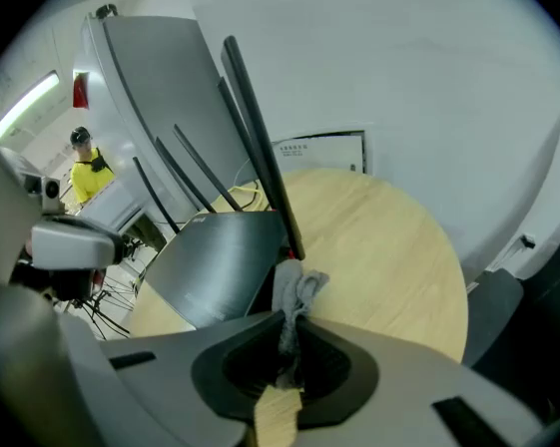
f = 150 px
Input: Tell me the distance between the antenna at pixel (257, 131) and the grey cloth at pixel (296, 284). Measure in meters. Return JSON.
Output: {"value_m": 0.120}
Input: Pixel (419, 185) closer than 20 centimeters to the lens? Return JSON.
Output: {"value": false}
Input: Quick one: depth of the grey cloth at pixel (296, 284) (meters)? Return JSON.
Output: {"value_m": 0.120}
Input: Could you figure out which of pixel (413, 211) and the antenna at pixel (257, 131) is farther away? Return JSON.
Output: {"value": "pixel (413, 211)"}
